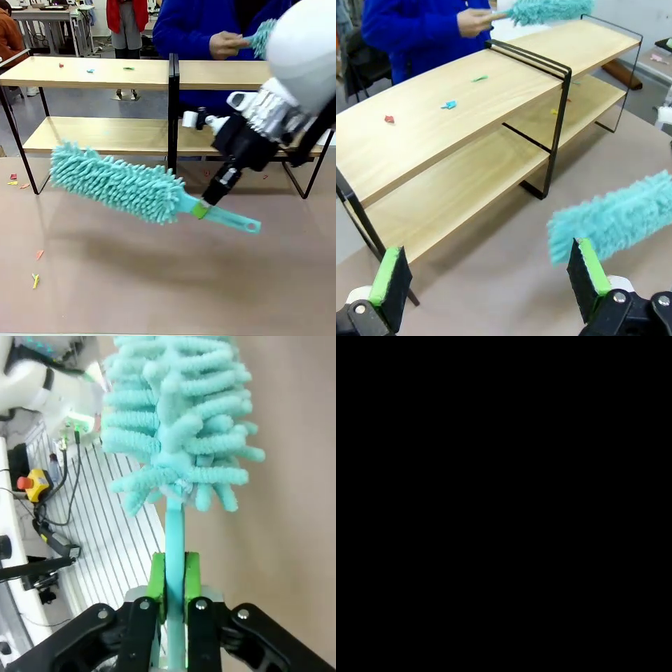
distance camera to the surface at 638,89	301.0 cm
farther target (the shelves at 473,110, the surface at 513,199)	The surface at 513,199
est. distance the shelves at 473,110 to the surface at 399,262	32.8 cm
